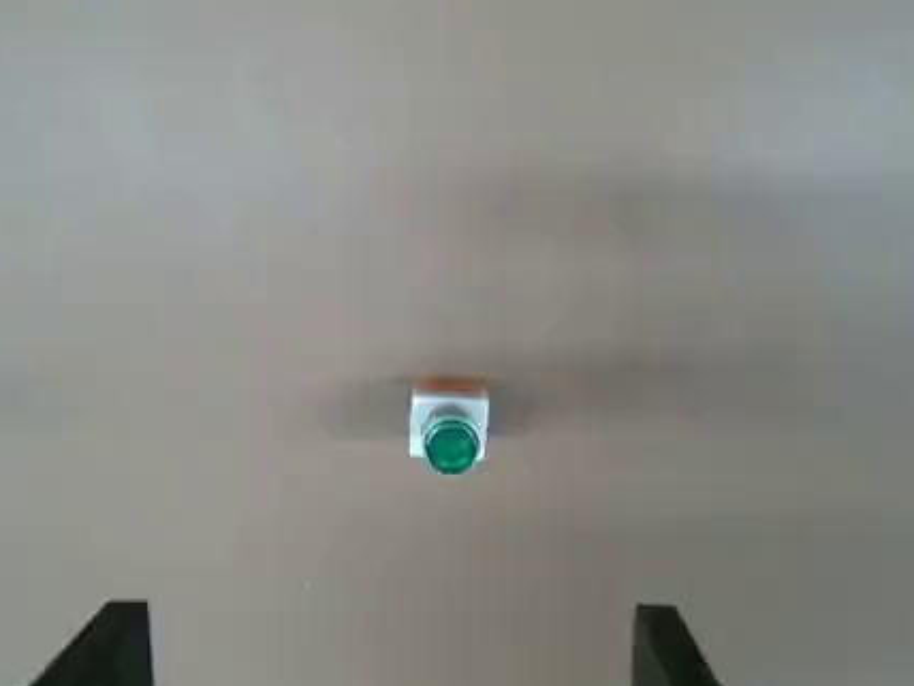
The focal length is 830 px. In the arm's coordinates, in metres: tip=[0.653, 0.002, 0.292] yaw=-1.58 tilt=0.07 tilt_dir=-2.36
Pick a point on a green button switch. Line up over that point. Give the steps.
Green button switch: at (449, 434)
Spot straight below the gripper: (409, 352)
Error right in the image ≈ 0.018 m
Error up in the image ≈ -0.027 m
Image right, in the arm's axes = (cos(yaw), sin(yaw)) = (cos(-1.58), sin(-1.58)) = (-0.009, -1.000)
Image up, in the arm's axes = (-sin(yaw), cos(yaw)) = (1.000, -0.009)
Move = error right × image right + error up × image up = 0.018 × (-0.009, -1.000) + (-0.027) × (1.000, -0.009) = (-0.027, -0.018) m
Target = tip + move = (0.653, 0.002) + (-0.027, -0.018) = (0.626, -0.016) m
Distance to move = √((-0.027)² + (-0.018)²) = 0.032 m
Lined up before the move (within 0.02 m)? 0.032 ≥ 0.02, so no
